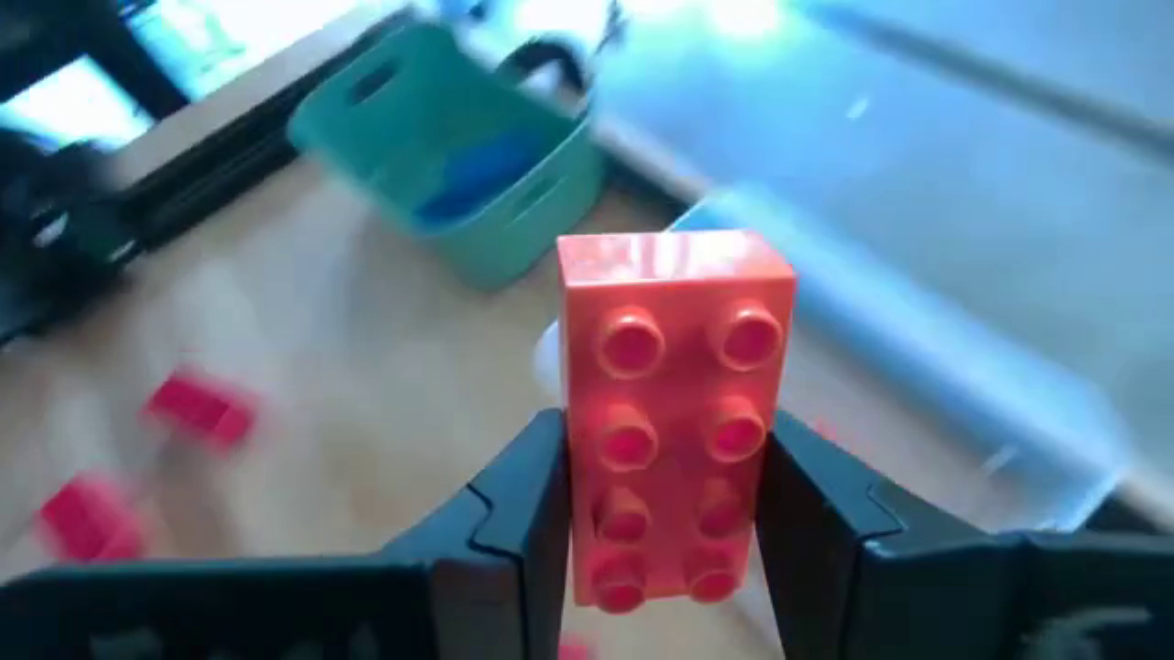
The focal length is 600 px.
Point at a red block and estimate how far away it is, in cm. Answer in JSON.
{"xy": [674, 369], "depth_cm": 8.6}
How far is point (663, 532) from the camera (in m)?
0.095
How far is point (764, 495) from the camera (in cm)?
8.8
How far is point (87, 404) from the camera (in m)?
0.419
